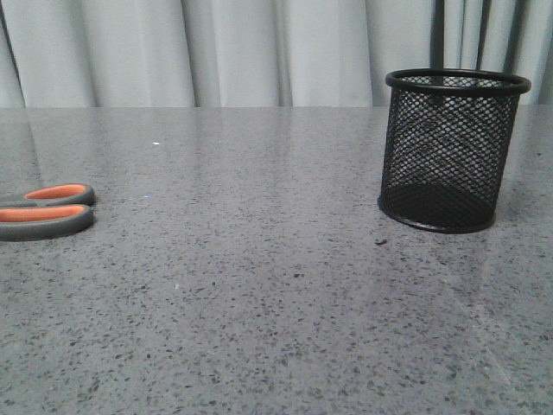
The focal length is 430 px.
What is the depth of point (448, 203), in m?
0.279
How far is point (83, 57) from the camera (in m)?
0.653
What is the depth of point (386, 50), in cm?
68.8
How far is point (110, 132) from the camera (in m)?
0.724
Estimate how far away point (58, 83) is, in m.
0.656
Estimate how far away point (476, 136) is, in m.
0.260
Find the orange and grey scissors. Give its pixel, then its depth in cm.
(55, 211), 30.2 cm
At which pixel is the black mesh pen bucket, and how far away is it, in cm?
(449, 130), 26.2 cm
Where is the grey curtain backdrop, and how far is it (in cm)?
(75, 53), 64.3 cm
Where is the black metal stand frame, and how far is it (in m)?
(517, 33), 0.707 m
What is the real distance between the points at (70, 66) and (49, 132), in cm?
11.4
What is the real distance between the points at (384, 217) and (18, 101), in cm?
62.7
